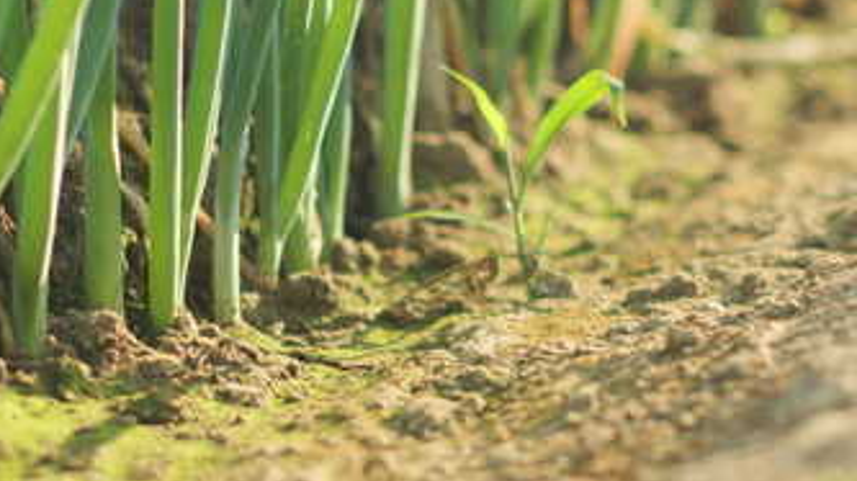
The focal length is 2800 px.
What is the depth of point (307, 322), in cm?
134.7
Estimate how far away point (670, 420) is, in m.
1.11
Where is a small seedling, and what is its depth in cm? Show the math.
Location: (539, 147)
Edge pixels: (523, 286), (593, 70)
Apparent size = sqrt((593 - 523)^2 + (286 - 70)^2) = 227 px
Real size: about 10.7 cm
Depth = focal length * real size / apparent size = 2800 * 10.7 / 227 = 132.0 cm
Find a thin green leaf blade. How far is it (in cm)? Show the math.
Location: (572, 111)
Edge pixels: (523, 163), (616, 78)
Apparent size = sqrt((616 - 523)^2 + (163 - 78)^2) = 126 px
Real size: about 5.9 cm
Depth = focal length * real size / apparent size = 2800 * 5.9 / 126 = 131.1 cm
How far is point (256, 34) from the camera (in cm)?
124.7
